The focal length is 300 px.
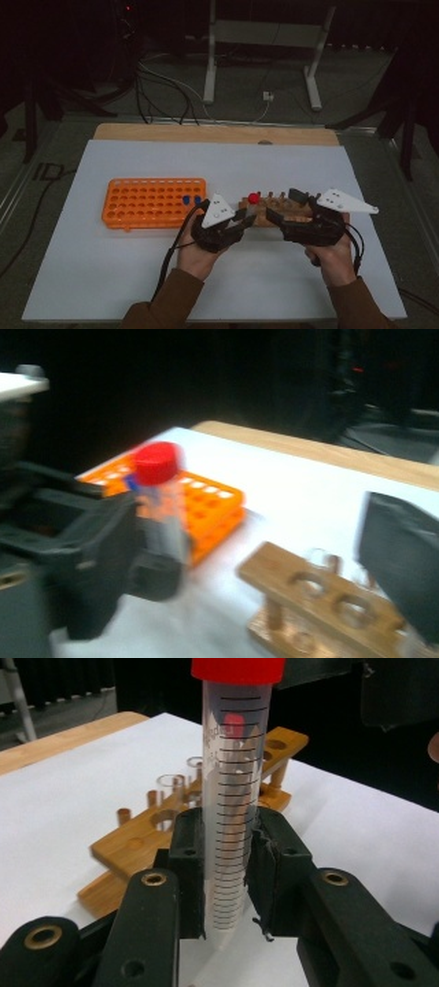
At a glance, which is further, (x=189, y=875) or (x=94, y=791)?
(x=94, y=791)

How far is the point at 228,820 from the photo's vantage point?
8.1 cm

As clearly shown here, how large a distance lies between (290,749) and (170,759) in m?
0.188

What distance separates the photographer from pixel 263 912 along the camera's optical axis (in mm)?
80

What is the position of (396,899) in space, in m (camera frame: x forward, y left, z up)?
(0.269, -0.154, -0.068)

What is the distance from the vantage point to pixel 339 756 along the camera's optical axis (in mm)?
803

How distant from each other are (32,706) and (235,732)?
2389 mm

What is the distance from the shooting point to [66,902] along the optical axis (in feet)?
0.733

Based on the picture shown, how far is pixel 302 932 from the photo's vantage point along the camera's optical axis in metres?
0.075

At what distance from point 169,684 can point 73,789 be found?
1.076 metres

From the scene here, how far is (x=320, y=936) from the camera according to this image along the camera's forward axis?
2.66 inches

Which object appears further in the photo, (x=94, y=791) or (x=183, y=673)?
(x=183, y=673)

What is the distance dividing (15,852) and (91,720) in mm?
1936

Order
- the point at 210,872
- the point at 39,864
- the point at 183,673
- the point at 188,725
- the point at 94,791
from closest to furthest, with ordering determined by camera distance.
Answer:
the point at 210,872 → the point at 39,864 → the point at 94,791 → the point at 188,725 → the point at 183,673

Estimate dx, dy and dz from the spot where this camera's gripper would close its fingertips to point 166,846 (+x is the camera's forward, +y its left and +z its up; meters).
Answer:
(0.050, 0.031, -0.006)

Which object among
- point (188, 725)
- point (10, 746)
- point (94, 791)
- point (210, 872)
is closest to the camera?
point (210, 872)

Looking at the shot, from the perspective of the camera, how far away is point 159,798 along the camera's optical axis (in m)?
0.177

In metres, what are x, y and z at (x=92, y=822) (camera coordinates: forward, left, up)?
(0.295, 0.129, -0.001)

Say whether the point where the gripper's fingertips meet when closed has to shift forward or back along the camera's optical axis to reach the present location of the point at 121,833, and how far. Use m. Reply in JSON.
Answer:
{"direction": "forward", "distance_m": 0.054}

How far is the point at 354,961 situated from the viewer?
0.051m

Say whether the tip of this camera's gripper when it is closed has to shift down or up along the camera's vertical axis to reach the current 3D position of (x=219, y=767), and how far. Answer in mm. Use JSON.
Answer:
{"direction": "up", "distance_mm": 21}

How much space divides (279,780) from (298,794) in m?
0.059

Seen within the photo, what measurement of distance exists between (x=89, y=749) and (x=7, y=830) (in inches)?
6.97

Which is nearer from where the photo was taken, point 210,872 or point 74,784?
point 210,872

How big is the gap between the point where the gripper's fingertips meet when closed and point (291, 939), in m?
0.147

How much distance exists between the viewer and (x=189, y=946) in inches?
8.30

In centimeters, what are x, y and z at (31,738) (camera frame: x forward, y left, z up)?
(154.6, 102.8, 46.0)
